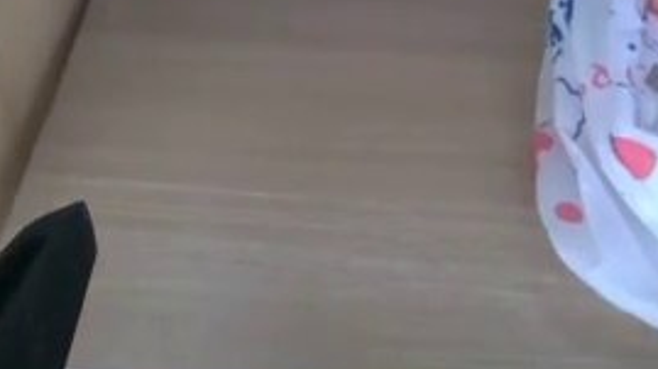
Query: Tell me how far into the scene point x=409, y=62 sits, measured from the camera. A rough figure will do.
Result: 59 centimeters
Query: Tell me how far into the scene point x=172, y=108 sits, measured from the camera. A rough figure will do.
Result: 56 centimeters
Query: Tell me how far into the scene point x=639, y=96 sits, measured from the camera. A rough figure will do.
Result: 44 centimeters
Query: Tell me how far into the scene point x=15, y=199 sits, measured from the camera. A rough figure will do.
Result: 51 centimeters
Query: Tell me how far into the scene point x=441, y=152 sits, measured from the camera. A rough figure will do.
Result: 54 centimeters
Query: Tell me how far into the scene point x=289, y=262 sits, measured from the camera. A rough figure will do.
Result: 48 centimeters
